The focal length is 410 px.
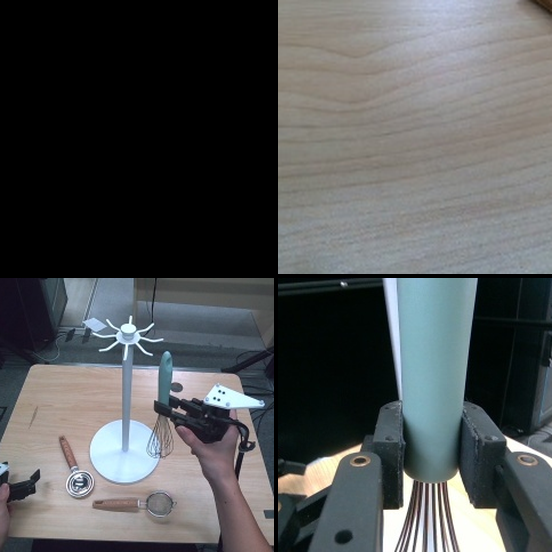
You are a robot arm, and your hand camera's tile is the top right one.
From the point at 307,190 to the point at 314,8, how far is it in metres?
0.09

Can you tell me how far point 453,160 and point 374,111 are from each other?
0.112 feet

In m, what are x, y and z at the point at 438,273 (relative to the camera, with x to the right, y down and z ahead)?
(0.006, 0.037, 0.113)

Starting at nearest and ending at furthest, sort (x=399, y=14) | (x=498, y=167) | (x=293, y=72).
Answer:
1. (x=498, y=167)
2. (x=293, y=72)
3. (x=399, y=14)

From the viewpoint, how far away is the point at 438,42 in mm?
172

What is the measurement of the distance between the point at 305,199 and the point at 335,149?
0.066 feet

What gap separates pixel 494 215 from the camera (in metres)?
0.12

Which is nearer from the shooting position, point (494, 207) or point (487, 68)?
point (494, 207)

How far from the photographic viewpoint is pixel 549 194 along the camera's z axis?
129 mm

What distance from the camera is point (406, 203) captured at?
125 mm

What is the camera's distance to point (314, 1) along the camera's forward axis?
0.19 metres

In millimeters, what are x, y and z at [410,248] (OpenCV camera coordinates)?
(-1, 32, 117)

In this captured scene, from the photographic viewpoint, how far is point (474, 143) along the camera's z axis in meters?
0.14

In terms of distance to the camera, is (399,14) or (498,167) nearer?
(498,167)

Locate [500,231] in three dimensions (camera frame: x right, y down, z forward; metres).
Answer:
(0.025, 0.028, 0.120)

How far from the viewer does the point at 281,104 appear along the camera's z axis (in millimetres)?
148

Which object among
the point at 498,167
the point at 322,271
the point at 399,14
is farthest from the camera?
the point at 399,14

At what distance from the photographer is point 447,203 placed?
0.412 feet

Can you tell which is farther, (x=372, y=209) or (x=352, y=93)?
(x=352, y=93)

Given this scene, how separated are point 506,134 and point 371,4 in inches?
3.56

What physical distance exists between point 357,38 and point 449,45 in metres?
0.04

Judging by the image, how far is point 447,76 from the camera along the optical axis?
15.9 centimetres
